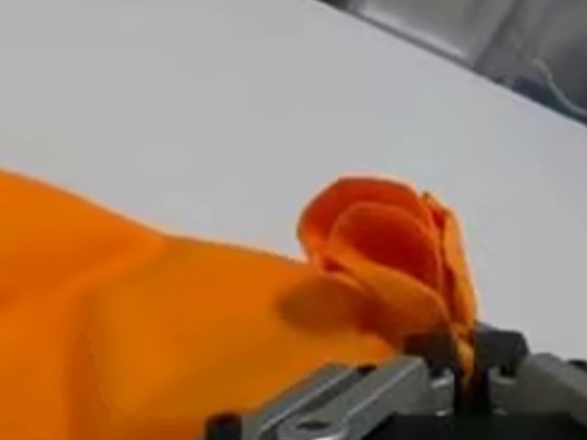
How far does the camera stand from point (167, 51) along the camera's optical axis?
1.618 feet

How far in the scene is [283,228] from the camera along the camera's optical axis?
0.415 meters

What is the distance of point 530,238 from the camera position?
505 millimetres

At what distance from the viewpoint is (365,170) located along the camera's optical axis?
48.4cm

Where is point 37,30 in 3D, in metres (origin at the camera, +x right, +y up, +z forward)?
(-0.139, 0.105, 0.457)

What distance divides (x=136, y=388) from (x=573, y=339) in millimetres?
264

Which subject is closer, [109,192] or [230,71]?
[109,192]

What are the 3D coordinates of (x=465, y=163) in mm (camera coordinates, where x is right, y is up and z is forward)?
(120, 39, 543)

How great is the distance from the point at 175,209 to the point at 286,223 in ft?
0.192

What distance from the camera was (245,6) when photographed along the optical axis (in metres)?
0.577

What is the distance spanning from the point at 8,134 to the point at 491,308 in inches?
10.23

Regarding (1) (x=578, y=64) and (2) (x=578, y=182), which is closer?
(2) (x=578, y=182)

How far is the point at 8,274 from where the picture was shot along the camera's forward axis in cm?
29.6

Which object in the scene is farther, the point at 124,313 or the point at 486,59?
the point at 486,59

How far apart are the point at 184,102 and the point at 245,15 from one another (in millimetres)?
135

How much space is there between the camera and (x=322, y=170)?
0.467 m

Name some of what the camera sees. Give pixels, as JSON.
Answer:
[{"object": "orange T-shirt", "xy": [397, 255]}]

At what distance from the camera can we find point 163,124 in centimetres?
44.0
